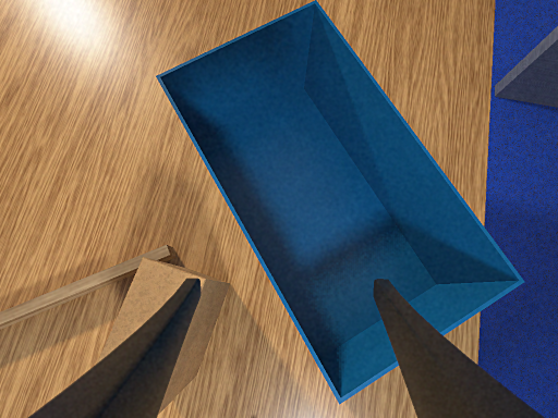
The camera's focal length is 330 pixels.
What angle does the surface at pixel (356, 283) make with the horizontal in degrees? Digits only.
0
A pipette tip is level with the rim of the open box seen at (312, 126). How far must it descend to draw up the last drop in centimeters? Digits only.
13
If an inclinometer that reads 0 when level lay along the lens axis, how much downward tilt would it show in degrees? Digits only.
76
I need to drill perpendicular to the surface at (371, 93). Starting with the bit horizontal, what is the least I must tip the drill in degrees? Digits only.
0
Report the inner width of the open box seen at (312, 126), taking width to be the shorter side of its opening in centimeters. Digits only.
16
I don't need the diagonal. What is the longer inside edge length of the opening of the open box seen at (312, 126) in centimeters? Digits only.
29
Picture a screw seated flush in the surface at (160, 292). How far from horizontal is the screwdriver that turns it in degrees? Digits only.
90
